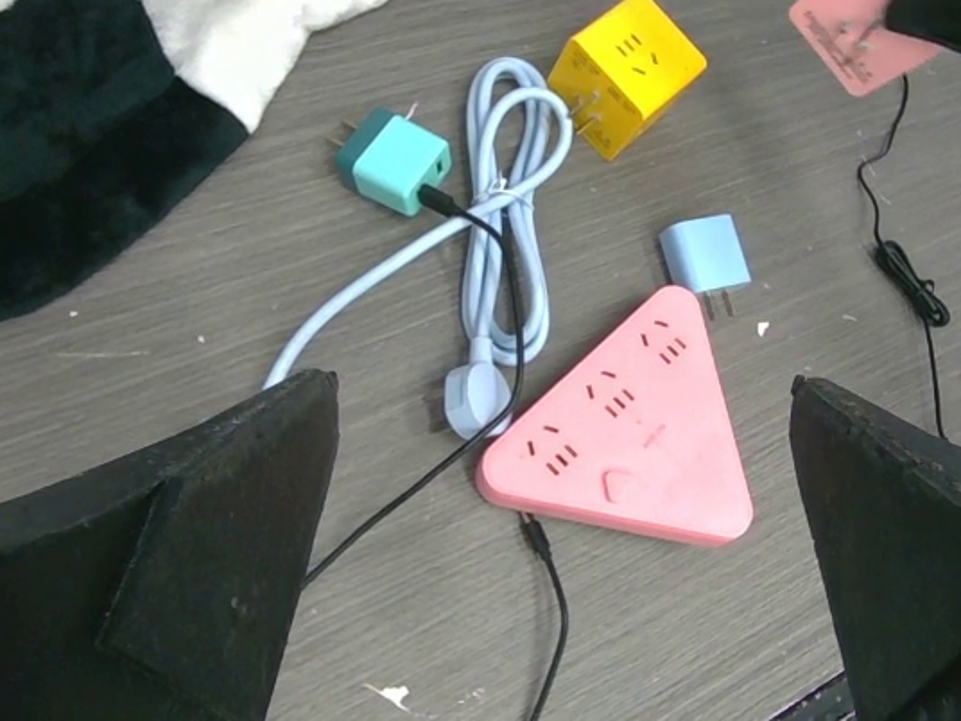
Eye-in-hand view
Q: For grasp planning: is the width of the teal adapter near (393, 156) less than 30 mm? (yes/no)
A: No
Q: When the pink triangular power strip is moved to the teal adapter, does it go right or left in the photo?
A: Left
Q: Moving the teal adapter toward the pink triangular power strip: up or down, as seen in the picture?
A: Down
